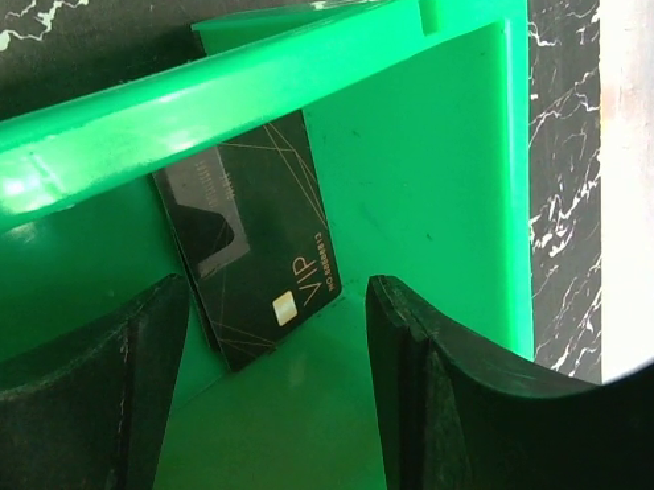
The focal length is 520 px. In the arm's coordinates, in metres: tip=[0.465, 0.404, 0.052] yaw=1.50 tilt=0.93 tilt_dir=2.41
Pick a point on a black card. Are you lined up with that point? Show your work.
Black card: pixel (249, 234)
Spot straight below the gripper: (232, 266)
Error right in the image ≈ 0.006 m
Error up in the image ≈ 0.009 m
Image right, in the arm's axes = (cos(yaw), sin(yaw)) = (cos(1.50), sin(1.50)) = (0.071, 0.997)
Image up, in the arm's axes = (-sin(yaw), cos(yaw)) = (-0.997, 0.071)
Move = error right * image right + error up * image up = 0.006 * (0.071, 0.997) + 0.009 * (-0.997, 0.071) = (-0.009, 0.007) m
New position = tip + move = (0.465, 0.404) + (-0.009, 0.007) = (0.456, 0.411) m
Distance to move = sqrt((-0.009)^2 + 0.007^2) = 0.011 m
Lined up (within 0.02 m)? 0.011 < 0.02, so yes
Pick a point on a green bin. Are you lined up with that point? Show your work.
Green bin: pixel (443, 141)
Spot straight below the gripper: (232, 266)
Error right in the image ≈ 0.025 m
Error up in the image ≈ 0.041 m
Image right, in the arm's axes = (cos(yaw), sin(yaw)) = (cos(1.50), sin(1.50)) = (0.071, 0.997)
Image up, in the arm's axes = (-sin(yaw), cos(yaw)) = (-0.997, 0.071)
Move = error right * image right + error up * image up = 0.025 * (0.071, 0.997) + 0.041 * (-0.997, 0.071) = (-0.039, 0.028) m
New position = tip + move = (0.465, 0.404) + (-0.039, 0.028) = (0.426, 0.432) m
Distance to move = sqrt((-0.039)^2 + 0.028^2) = 0.048 m
Lined up (within 0.02 m)? 0.048 >= 0.02, so no
